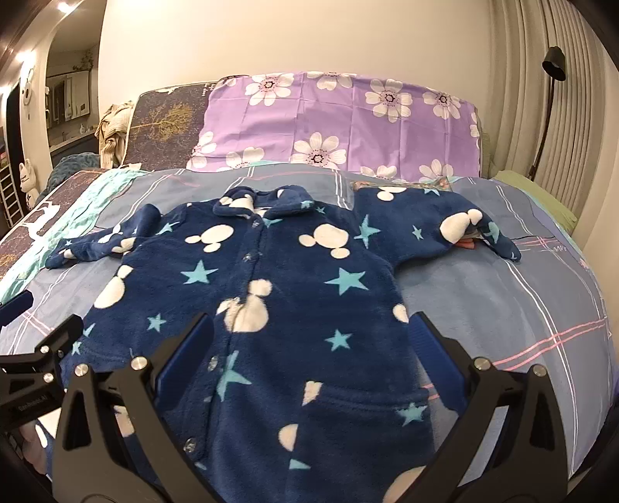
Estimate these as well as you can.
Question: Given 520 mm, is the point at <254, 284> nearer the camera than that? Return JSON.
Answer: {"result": true}

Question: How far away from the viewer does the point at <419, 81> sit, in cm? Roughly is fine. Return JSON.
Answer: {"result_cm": 98}

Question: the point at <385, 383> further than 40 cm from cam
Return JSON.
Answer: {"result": false}

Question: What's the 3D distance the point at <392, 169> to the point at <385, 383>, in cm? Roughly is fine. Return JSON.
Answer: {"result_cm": 100}

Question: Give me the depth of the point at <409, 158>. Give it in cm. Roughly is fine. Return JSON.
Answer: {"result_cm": 101}

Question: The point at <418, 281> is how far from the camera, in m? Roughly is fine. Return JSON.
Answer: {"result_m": 0.32}

